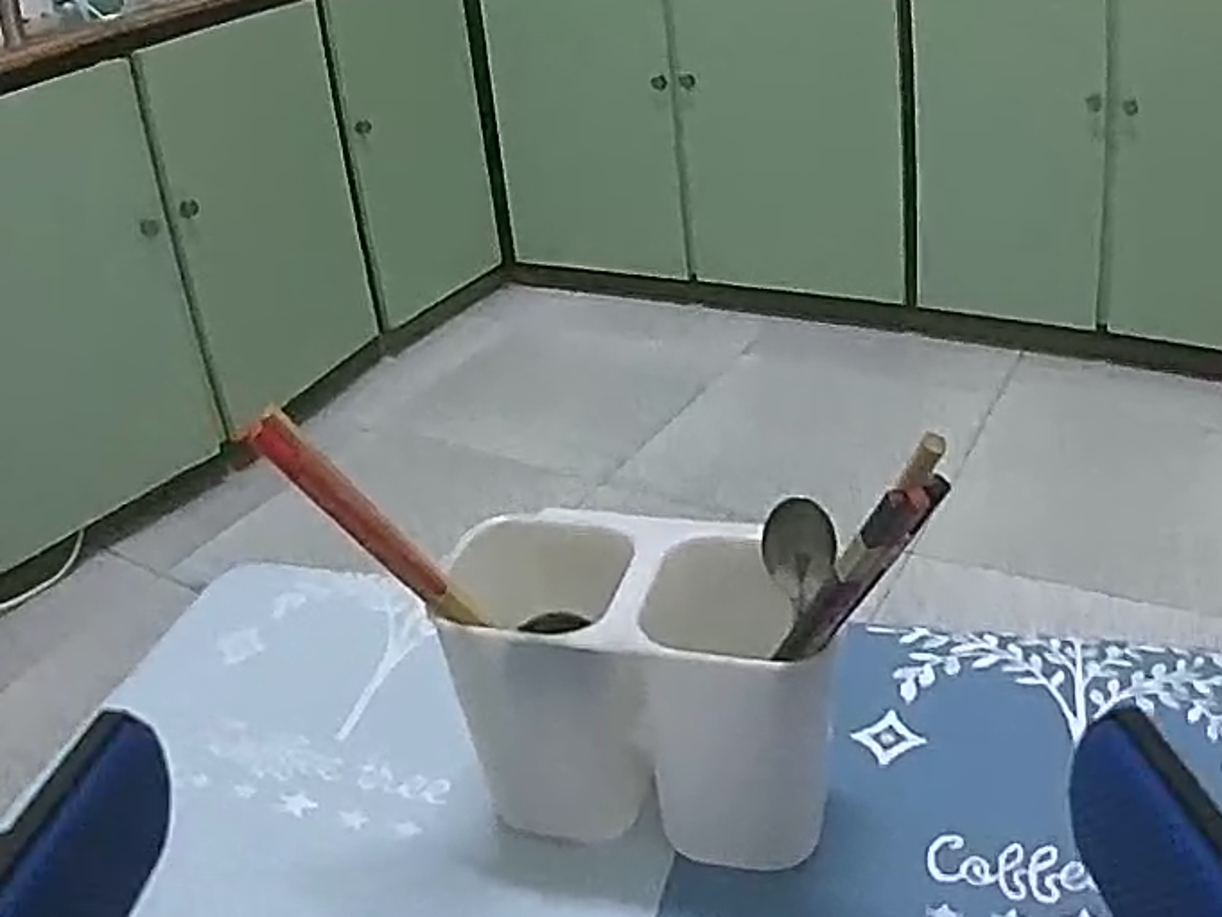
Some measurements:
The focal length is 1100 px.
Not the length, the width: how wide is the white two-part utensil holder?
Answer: 141 mm.
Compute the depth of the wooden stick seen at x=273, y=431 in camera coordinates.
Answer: 354 mm.
